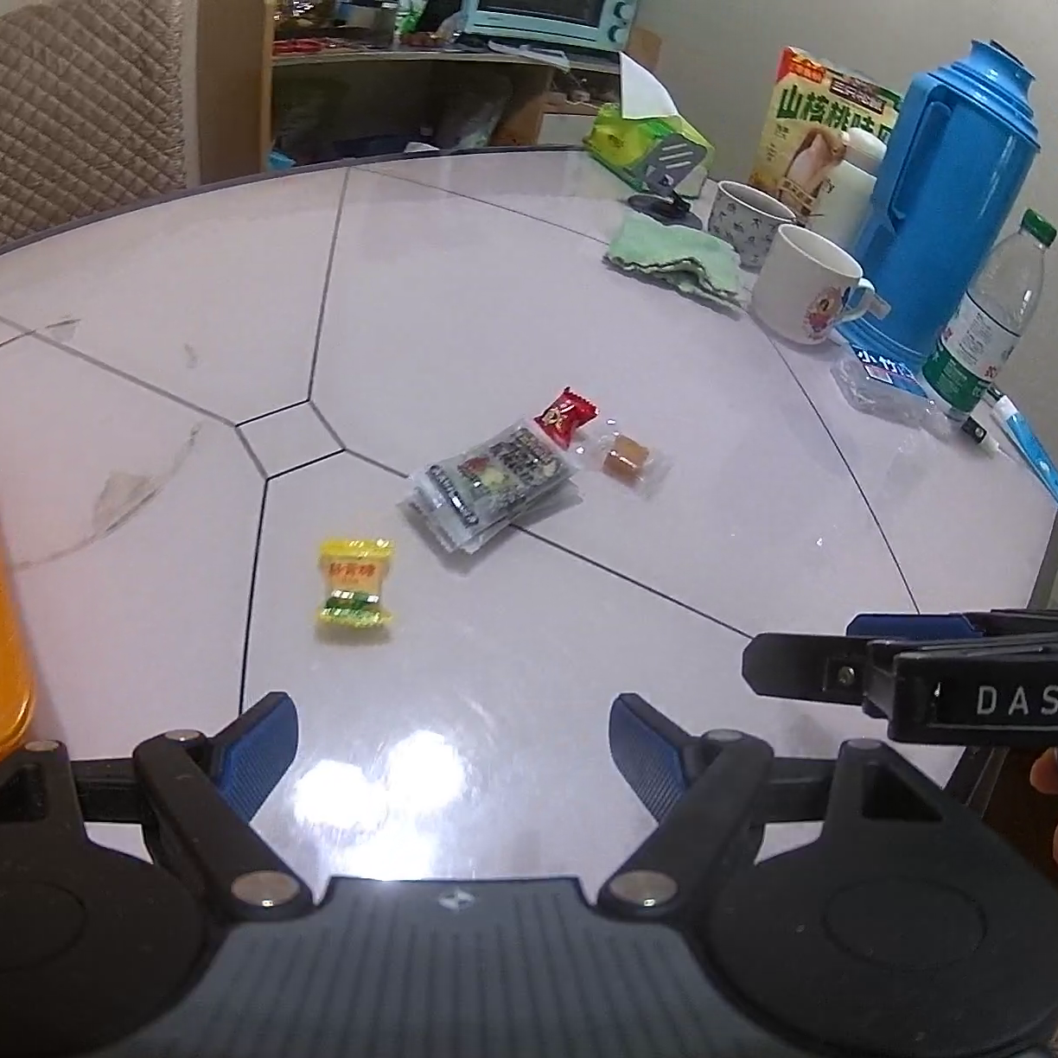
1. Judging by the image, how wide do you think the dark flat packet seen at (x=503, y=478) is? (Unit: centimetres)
Probably around 3.9 cm.
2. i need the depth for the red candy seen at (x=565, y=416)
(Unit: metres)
0.346 m from the camera.
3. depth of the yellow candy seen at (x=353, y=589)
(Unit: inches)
Its depth is about 10.4 in.
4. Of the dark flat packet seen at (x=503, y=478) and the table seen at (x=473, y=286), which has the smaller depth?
It's the dark flat packet.
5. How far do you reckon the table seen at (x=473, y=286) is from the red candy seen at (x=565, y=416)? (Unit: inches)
6.7 in or so.
